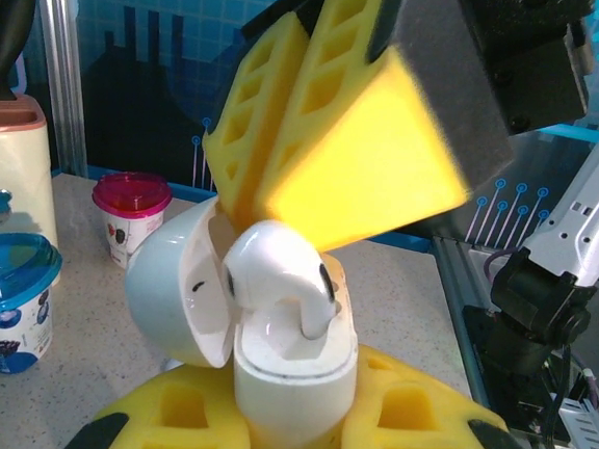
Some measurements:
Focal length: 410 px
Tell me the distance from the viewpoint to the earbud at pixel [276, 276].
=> 7 cm
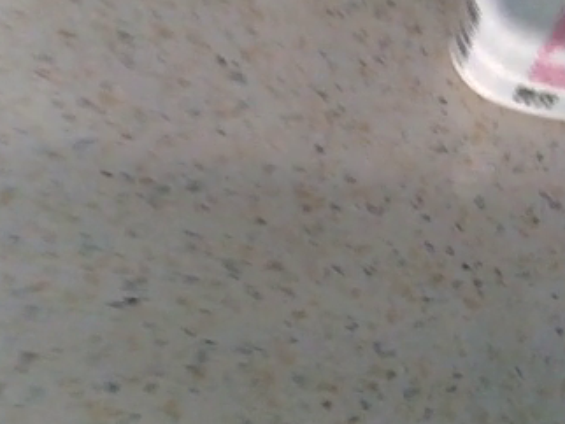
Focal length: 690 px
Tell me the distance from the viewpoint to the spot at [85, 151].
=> 18 cm
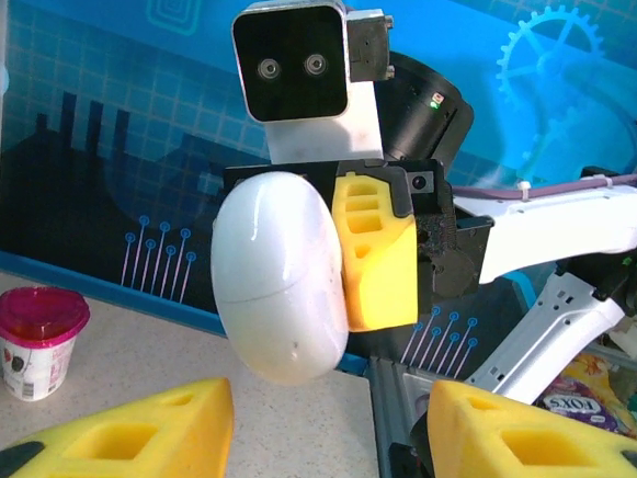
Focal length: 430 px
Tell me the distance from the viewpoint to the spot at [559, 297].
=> 42 cm
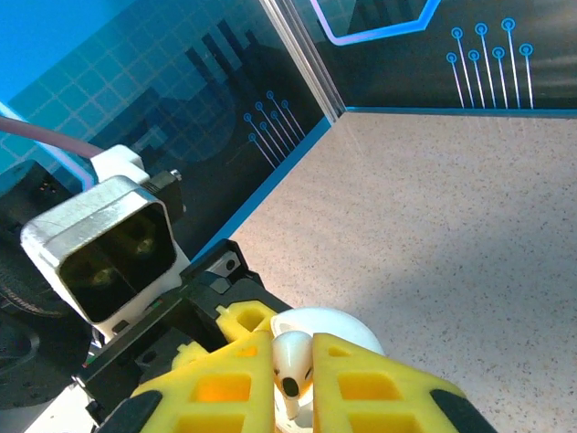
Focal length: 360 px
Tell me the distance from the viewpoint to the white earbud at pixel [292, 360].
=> 9 cm
